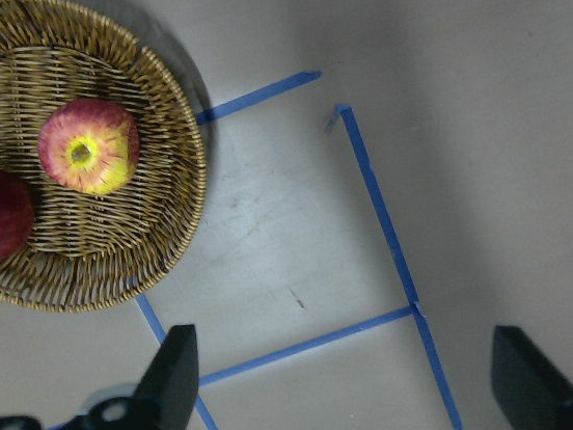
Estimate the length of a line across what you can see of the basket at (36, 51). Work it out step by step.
Real size ~ 24.2 cm
Opposite edges: (83, 6), (83, 311)
Size in pixels = 311 - 6 = 305 px
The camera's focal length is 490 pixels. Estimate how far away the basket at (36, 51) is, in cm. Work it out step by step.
Depth = focal length * real size / size in pixels = 490 * 24.2 / 305 = 38.9 cm
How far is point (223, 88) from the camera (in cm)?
39.2
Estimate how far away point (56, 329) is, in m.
0.456
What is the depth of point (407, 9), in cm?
38.2
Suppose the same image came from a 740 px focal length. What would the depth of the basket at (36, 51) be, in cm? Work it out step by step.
Depth = focal length * real size / size in pixels = 740 * 24.2 / 305 = 58.7 cm
